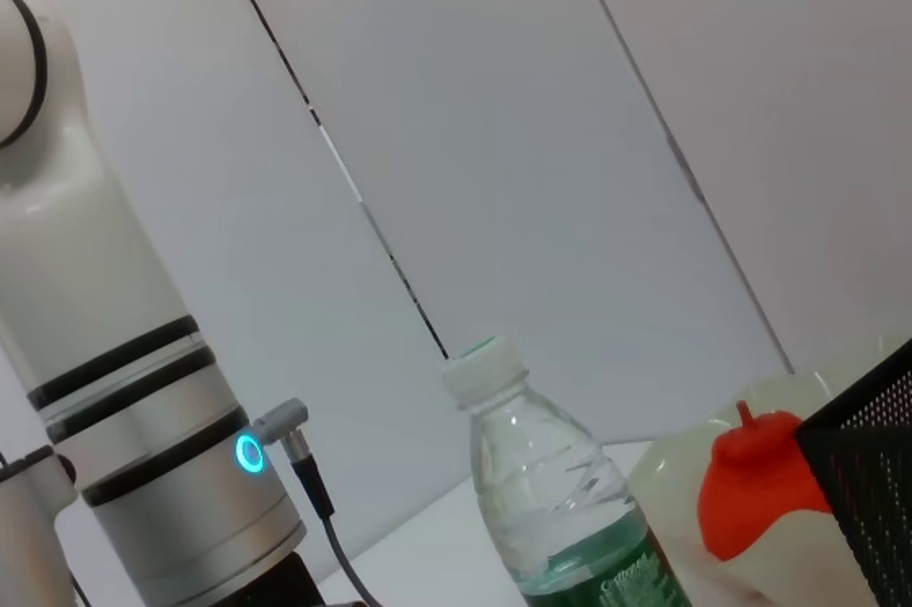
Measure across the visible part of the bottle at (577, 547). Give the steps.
True size ≈ 5.8 cm
Edges: (514, 582), (642, 513)
Size in pixels = √((642 − 514)² + (582 − 513)²) = 145 px
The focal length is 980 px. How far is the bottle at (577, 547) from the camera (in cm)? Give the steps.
Distance = focal length × true size ÷ size in pixels = 980 × 5.8 ÷ 145 = 39.2 cm
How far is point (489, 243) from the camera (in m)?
0.842
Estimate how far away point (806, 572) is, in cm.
40.8
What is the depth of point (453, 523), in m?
0.856
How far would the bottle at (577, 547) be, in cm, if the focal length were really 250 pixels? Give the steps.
Distance = focal length × true size ÷ size in pixels = 250 × 5.8 ÷ 145 = 10.0 cm
